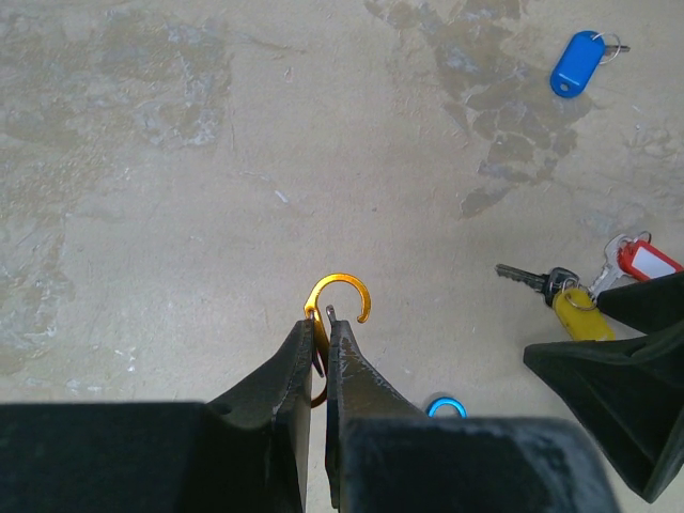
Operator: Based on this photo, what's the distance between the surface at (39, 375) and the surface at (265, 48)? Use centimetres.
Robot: I'd say 21.9 centimetres.
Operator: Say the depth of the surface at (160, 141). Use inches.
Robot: The depth is 9.1 inches.
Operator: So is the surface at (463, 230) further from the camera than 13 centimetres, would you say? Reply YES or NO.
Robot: YES
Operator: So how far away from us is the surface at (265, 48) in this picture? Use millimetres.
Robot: Maybe 244 millimetres.
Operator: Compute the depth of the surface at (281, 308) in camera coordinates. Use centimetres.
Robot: Approximately 23.1 centimetres.
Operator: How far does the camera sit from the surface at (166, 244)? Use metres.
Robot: Somewhere near 0.227 metres.
